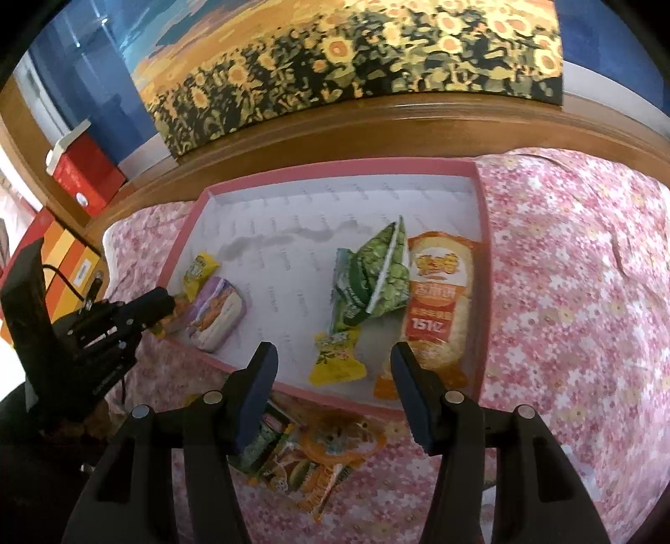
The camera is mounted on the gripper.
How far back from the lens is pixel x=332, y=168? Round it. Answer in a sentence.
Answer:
The z-distance from the camera to pixel x=332, y=168 is 21 cm.
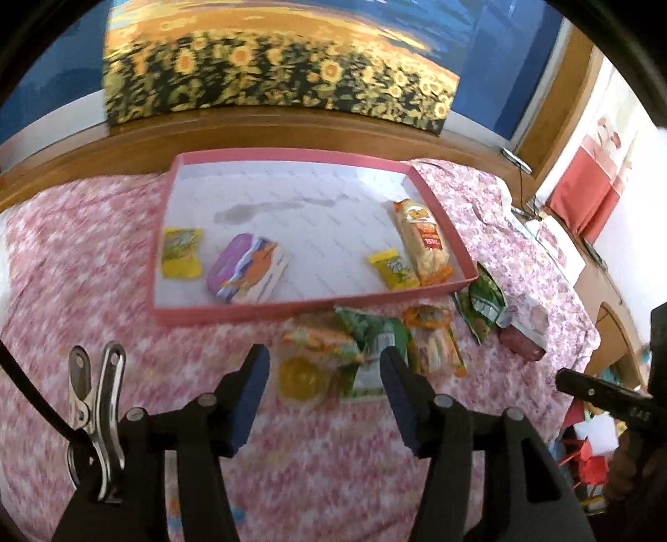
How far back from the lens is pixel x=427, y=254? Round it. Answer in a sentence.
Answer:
The z-distance from the camera to pixel x=427, y=254 is 23 cm.
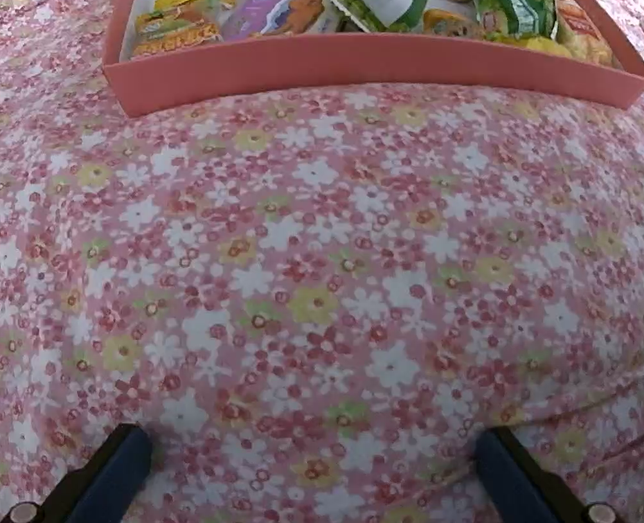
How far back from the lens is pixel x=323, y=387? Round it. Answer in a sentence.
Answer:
The z-distance from the camera to pixel x=323, y=387 is 10 cm.
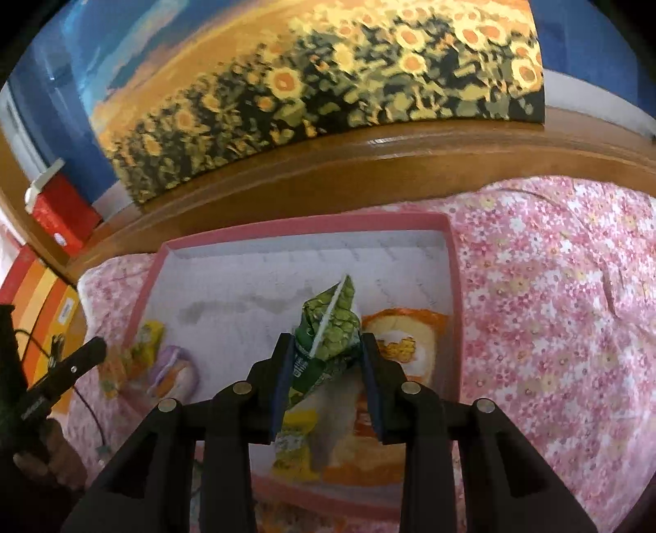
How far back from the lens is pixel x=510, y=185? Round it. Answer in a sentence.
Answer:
The z-distance from the camera to pixel x=510, y=185 is 15 cm.
